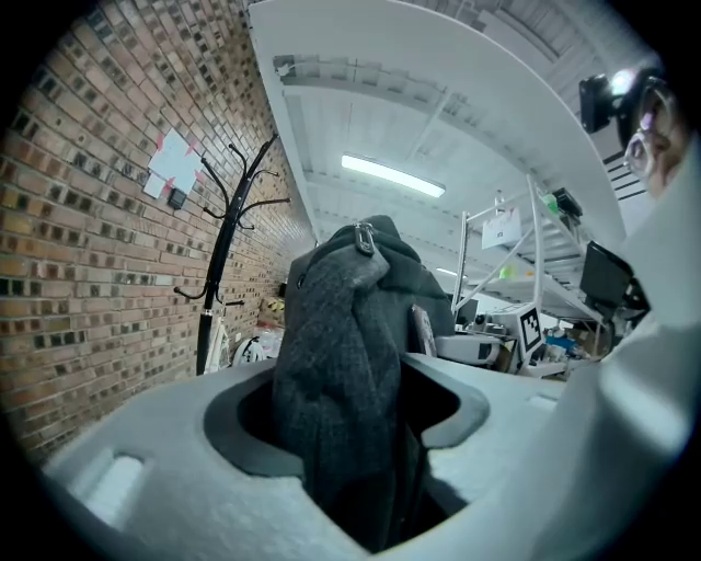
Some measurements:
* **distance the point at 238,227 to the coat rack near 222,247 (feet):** 2.7
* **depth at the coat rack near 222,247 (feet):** 1.7
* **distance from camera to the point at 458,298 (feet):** 3.4
